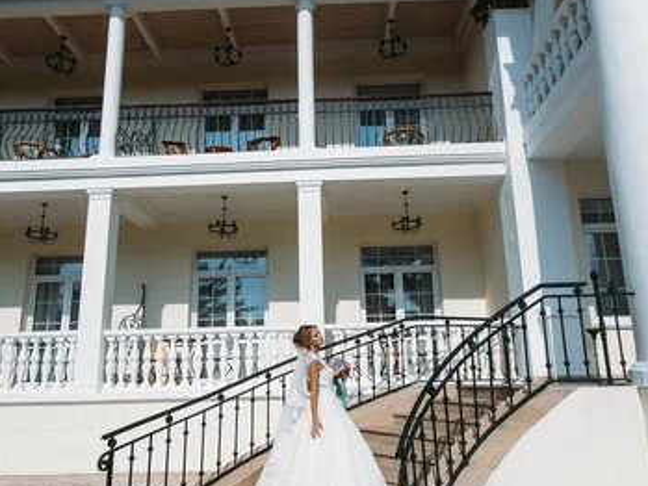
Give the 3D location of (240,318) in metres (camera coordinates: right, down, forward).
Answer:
(-1.67, 1.51, 9.77)

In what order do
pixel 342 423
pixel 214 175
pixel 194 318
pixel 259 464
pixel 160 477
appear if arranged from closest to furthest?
pixel 342 423, pixel 259 464, pixel 160 477, pixel 214 175, pixel 194 318

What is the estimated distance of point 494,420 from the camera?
4.21 meters

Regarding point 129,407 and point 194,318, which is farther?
point 194,318

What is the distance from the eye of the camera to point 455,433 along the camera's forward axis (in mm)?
4741

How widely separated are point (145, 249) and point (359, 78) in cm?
576

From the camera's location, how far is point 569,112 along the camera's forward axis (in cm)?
618

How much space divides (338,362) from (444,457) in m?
1.83

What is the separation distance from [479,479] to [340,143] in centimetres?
770

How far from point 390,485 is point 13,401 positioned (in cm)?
592

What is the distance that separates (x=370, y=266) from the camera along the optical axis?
9964 mm

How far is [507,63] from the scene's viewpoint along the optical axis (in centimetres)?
811

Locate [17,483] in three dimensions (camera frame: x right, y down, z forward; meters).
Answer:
(-4.11, 3.23, 6.39)

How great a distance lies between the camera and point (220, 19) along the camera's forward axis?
33.0 ft

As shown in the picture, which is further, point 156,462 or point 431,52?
point 431,52

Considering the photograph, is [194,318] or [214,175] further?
[194,318]

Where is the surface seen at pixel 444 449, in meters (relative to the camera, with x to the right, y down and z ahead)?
(1.09, 1.87, 4.37)

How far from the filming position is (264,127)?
10.5 m

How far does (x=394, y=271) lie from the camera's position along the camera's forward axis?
9.94 meters

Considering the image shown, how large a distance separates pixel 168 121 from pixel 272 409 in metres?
6.16

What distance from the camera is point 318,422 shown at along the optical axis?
3.77 m

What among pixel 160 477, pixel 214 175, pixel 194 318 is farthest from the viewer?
pixel 194 318

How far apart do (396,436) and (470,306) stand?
4.77 metres
